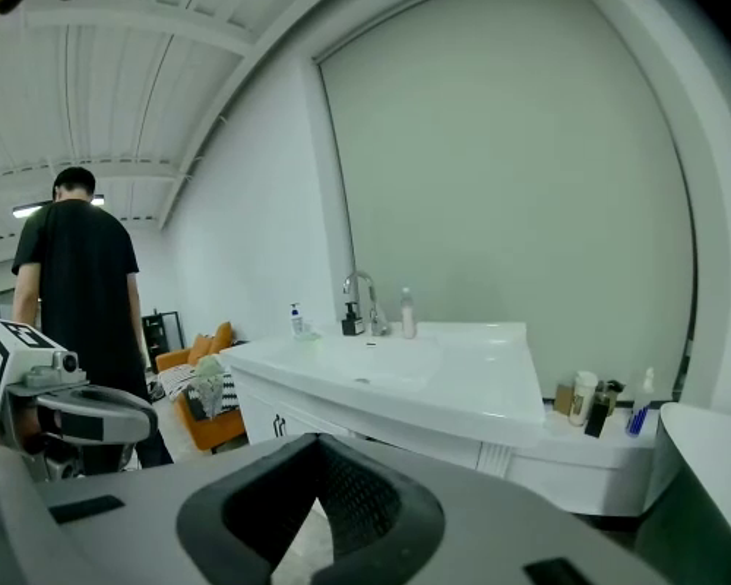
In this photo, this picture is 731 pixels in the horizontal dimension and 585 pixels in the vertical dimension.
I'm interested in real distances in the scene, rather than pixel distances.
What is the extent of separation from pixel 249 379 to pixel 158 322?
3901 millimetres

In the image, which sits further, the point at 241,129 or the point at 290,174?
the point at 241,129

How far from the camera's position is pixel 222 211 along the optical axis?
66.34 inches

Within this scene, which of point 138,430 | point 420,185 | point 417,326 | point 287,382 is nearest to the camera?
point 138,430

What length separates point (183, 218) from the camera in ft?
7.911

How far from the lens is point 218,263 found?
182.5cm

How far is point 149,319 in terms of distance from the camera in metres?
2.774

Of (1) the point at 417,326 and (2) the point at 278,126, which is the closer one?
(1) the point at 417,326

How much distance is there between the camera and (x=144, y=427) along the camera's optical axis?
0.317ft

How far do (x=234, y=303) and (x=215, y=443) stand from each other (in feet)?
3.803

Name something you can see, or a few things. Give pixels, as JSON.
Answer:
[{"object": "vanity", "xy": [414, 389]}]

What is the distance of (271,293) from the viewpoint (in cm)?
138.2

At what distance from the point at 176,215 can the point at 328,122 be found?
3.055m

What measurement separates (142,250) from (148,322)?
134.3 centimetres

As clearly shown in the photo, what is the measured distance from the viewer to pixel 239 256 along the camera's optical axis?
1.577 metres

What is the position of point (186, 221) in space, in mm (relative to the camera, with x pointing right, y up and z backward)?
(-2321, 1045, -2335)

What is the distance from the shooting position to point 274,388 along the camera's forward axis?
2.049ft

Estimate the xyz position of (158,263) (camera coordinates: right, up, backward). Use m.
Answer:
(-3.722, 0.673, -3.001)
